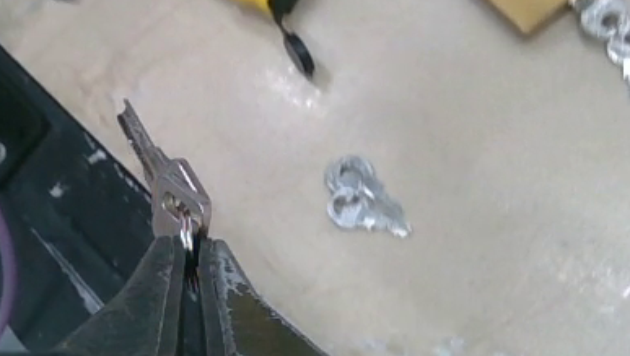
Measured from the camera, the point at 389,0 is 0.369 m away.
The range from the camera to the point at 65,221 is 0.391 m.
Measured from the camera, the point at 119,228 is 0.380 m away.
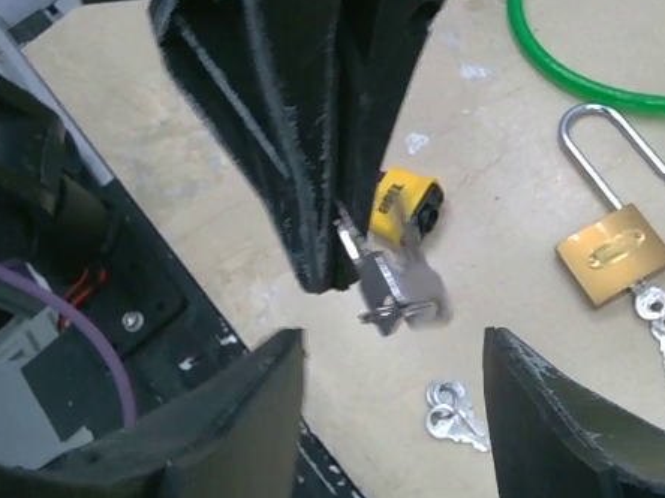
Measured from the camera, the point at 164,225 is 0.490 m away.
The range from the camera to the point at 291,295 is 0.441 m.
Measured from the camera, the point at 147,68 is 0.554 m away.
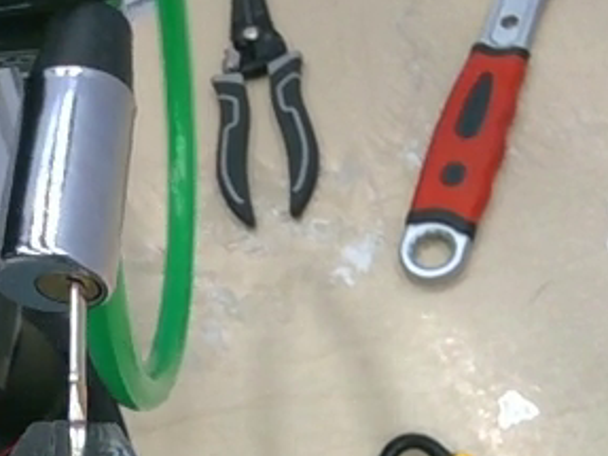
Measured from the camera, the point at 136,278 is 0.522 m away.
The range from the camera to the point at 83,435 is 0.127 m.
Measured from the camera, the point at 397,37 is 0.555 m away.
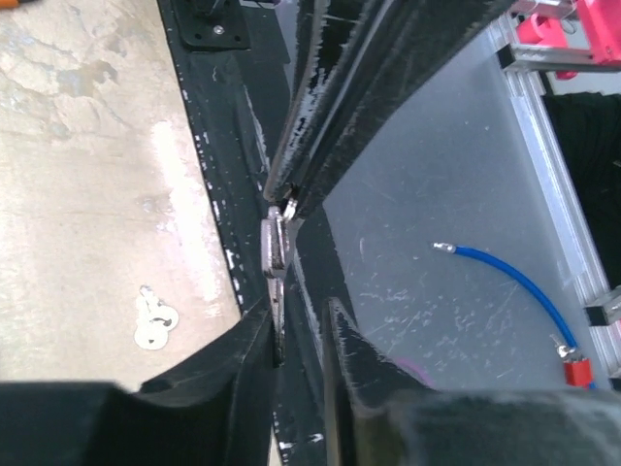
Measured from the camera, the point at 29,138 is 0.324 m away.
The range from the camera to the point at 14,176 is 0.313 m.
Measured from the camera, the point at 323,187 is 0.111 m away.
